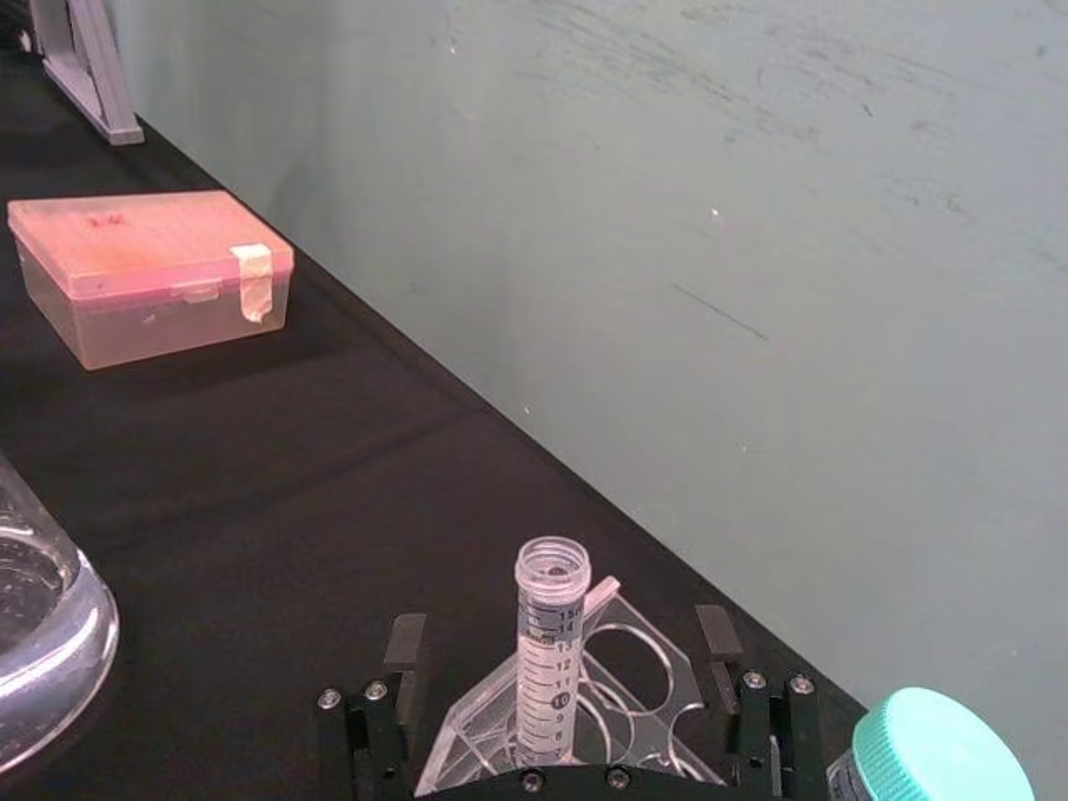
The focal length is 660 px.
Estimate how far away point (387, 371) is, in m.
0.402
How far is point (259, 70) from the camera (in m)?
1.073
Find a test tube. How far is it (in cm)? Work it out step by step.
Location: (549, 641)
Edges: (516, 649), (581, 649)
Span in pixels = 581 - 516 = 65 px
True span: about 1.7 cm
Depth = focal length * true span / span in pixels = 660 * 1.7 / 65 = 17.3 cm
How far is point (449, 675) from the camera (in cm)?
26.0
